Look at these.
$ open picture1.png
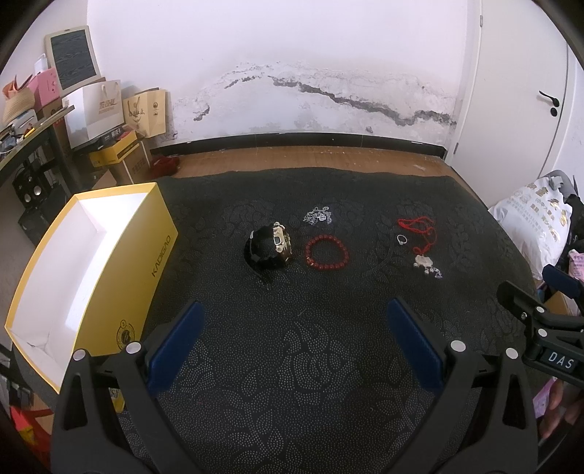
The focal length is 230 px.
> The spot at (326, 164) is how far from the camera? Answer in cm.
136.0 centimetres.
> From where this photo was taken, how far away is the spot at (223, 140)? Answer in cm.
146.6 centimetres.
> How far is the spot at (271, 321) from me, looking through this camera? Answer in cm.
25.2 centimetres.
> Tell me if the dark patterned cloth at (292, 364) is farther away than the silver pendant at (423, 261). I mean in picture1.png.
Nope.
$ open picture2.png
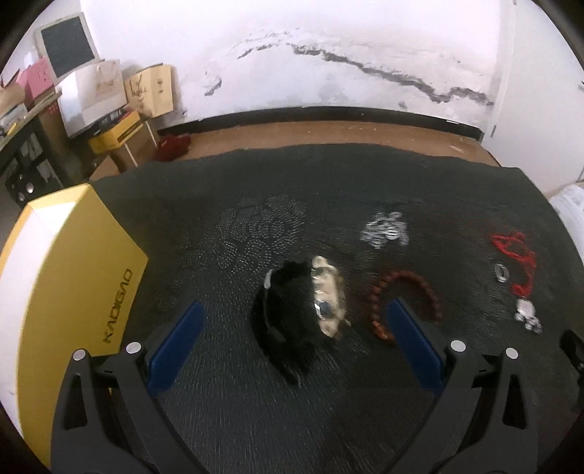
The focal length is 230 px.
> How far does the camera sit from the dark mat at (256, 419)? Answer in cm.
11.5 centimetres.
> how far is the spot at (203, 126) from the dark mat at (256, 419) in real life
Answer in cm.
159.4 centimetres.
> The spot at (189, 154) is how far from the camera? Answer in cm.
117.7 centimetres.
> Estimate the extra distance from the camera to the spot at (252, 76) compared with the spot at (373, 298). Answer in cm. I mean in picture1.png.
88.1 centimetres.
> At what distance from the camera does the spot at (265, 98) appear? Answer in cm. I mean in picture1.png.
127.5 centimetres.
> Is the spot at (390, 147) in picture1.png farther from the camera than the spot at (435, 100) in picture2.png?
Yep.
